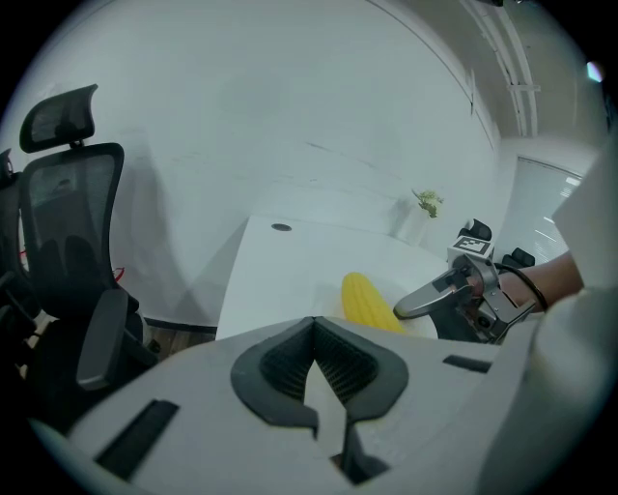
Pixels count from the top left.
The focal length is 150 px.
Q: Depth reading at the surface at (382, 149)? No need to be exact. Reply in plain English.
A: Approximately 58 cm.
Q: Find the distance between the surface at (198, 289) and the camera. No need to be exact. Reply in plain English.
A: Close to 62 cm.
Q: How much distance separates the camera from the small plant located at (427, 204)? No need to be exact. Reply in plain English.
A: About 63 cm from the camera.
Q: How far into the scene is the surface at (250, 229), counting from the camera? No need to be exact. Reply in plain English.
A: 41 cm, roughly.
